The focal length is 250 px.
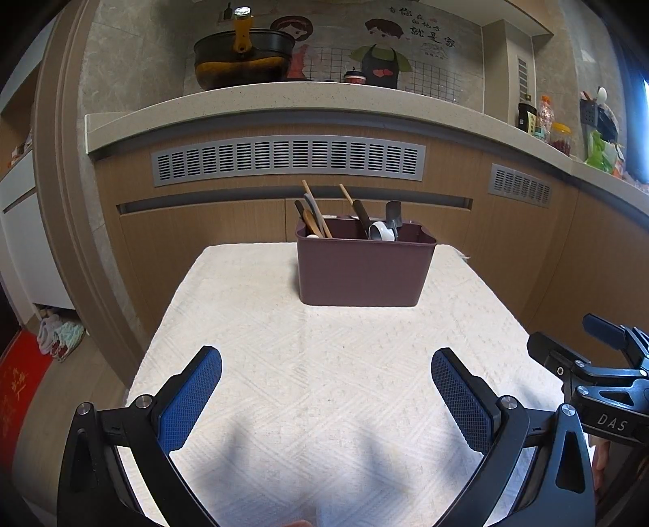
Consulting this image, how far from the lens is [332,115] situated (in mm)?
410

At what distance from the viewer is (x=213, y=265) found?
43.1 centimetres

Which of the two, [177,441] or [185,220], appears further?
[185,220]

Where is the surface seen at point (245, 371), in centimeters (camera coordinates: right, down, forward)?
(-8.8, 10.7, 25.0)

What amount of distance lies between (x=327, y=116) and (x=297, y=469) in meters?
0.530

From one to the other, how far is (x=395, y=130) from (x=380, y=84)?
63.1 centimetres

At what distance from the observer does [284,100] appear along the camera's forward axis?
1.207 feet

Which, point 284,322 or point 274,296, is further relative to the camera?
point 274,296

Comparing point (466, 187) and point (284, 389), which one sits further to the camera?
point (466, 187)

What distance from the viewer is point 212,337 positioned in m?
0.288

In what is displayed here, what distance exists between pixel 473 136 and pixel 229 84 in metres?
0.633

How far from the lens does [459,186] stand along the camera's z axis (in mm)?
495

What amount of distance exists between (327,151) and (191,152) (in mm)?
284

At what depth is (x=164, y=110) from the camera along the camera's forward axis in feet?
1.109

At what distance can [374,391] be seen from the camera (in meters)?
0.236

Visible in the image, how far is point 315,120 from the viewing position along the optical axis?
413 millimetres

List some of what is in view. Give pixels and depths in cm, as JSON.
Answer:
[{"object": "white cloth", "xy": [316, 365], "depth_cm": 26.4}]

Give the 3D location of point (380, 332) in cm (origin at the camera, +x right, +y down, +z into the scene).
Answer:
(7.2, 7.5, 31.3)
